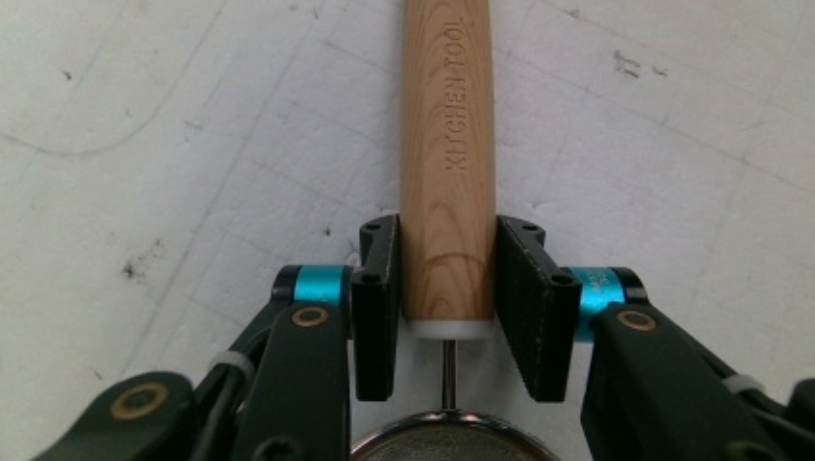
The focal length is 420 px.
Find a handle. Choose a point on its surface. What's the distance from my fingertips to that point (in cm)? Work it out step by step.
Where the fingertips would meet: pixel (443, 258), depth ≈ 11.4 cm
Handle: pixel (448, 145), depth ≈ 8.6 cm
Forward = object depth − fingertip depth = 8.6 − 11.4 = -2.8 cm
Right of the fingertips ≈ -0.1 cm
Down from the fingertips ≈ -2.5 cm
Straight-line distance = √(forward² + right² + down²) = √((-2.8)² + (-0.1)² + (-2.5)²) = 3.8 cm
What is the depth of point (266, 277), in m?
0.110
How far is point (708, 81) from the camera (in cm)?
11.8
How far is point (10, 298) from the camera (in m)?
0.108
